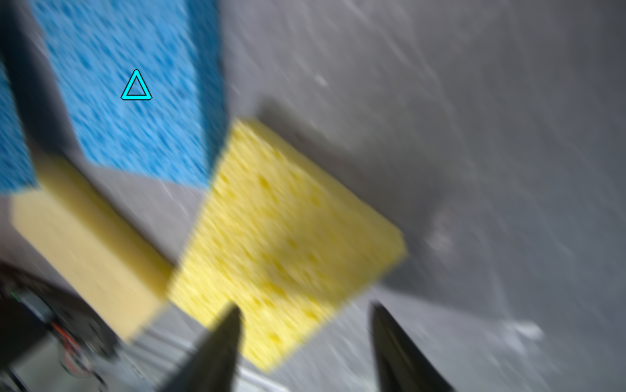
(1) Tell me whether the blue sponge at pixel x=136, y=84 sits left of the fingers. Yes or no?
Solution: Yes
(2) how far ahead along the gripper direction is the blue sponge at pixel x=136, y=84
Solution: 33 mm.
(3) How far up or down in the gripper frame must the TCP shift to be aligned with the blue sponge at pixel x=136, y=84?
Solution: Around 83 mm up, I think.
